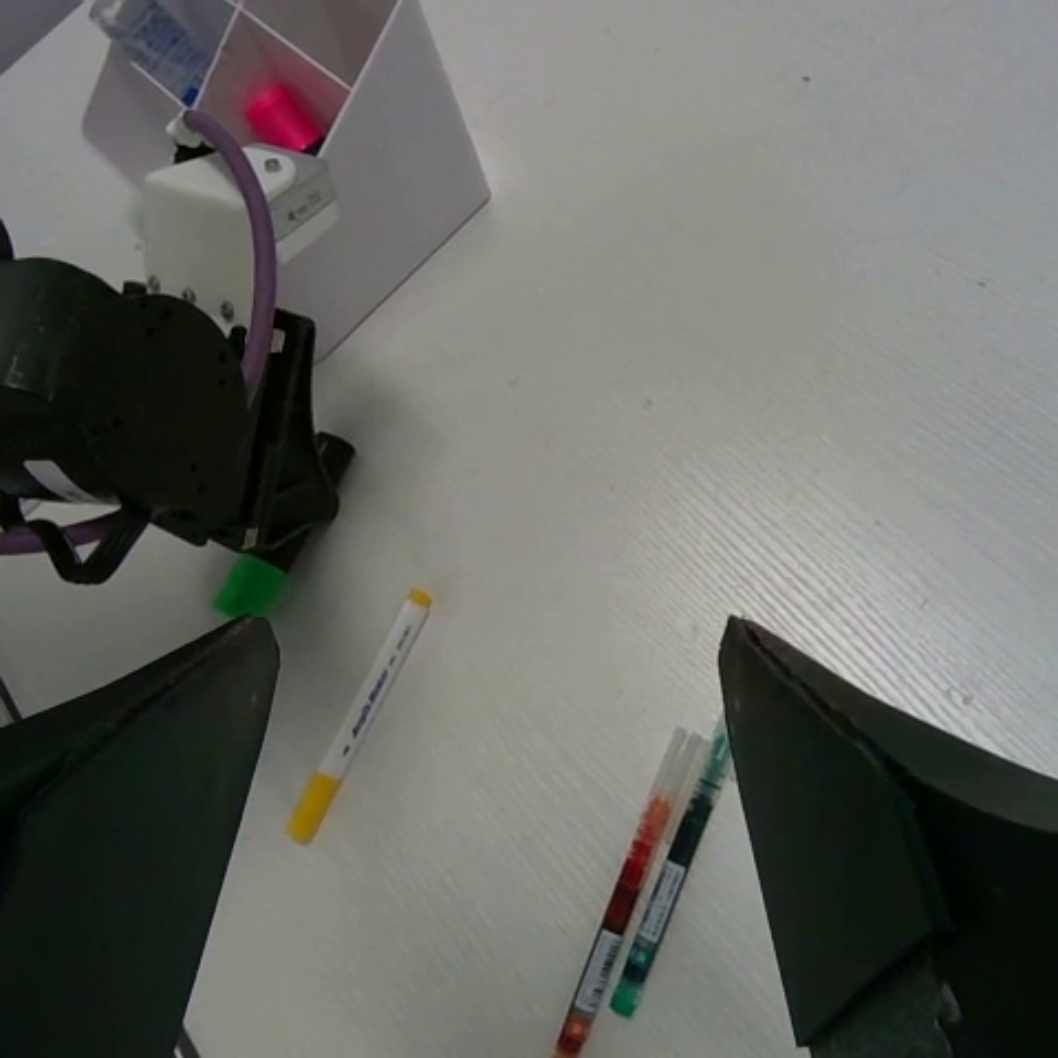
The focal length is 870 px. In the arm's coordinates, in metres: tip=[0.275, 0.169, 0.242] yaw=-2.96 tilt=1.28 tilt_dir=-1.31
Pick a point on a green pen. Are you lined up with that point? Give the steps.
Green pen: at (713, 781)
Where the gripper would land if lowered straight down: (660, 785)
Offset right in the picture ≈ 0.021 m
Offset up in the picture ≈ 0.001 m
Picture right, in the arm's axes = (cos(yaw), sin(yaw)) = (cos(-2.96), sin(-2.96)) = (-0.984, -0.181)
Picture up, in the arm's axes = (-sin(yaw), cos(yaw)) = (0.181, -0.984)
Move = offset right × picture right + offset up × picture up = 0.021 × (-0.984, -0.181) + 0.001 × (0.181, -0.984) = (-0.020, -0.005) m
Target = tip + move = (0.275, 0.169) + (-0.020, -0.005) = (0.255, 0.164) m
Distance to move = √((-0.020)² + (-0.005)²) = 0.021 m
Lined up (within 0.02 m)? 0.021 ≥ 0.02, so no
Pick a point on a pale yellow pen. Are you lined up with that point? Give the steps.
Pale yellow pen: at (325, 783)
Where the gripper would land if lowered straight down: (660, 785)
Offset right in the picture ≈ -0.150 m
Offset up in the picture ≈ 0.004 m
Picture right, in the arm's axes = (cos(yaw), sin(yaw)) = (cos(-2.96), sin(-2.96)) = (-0.984, -0.181)
Picture up, in the arm's axes = (-sin(yaw), cos(yaw)) = (0.181, -0.984)
Move = offset right × picture right + offset up × picture up = -0.150 × (-0.984, -0.181) + 0.004 × (0.181, -0.984) = (0.148, 0.023) m
Target = tip + move = (0.275, 0.169) + (0.148, 0.023) = (0.423, 0.192) m
Distance to move = √(0.148² + 0.023²) = 0.150 m
Lined up (within 0.02 m)? 0.150 ≥ 0.02, so no
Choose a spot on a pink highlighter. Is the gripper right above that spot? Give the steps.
Pink highlighter: at (276, 115)
Where the gripper would land if lowered straight down: (660, 785)
Offset right in the picture ≈ -0.171 m
Offset up in the picture ≈ 0.326 m
Picture right, in the arm's axes = (cos(yaw), sin(yaw)) = (cos(-2.96), sin(-2.96)) = (-0.984, -0.181)
Picture up, in the arm's axes = (-sin(yaw), cos(yaw)) = (0.181, -0.984)
Move = offset right × picture right + offset up × picture up = -0.171 × (-0.984, -0.181) + 0.326 × (0.181, -0.984) = (0.227, -0.290) m
Target = tip + move = (0.275, 0.169) + (0.227, -0.290) = (0.502, -0.121) m
Distance to move = √(0.227² + (-0.290)²) = 0.368 m
Lined up (within 0.02 m)? 0.368 ≥ 0.02, so no
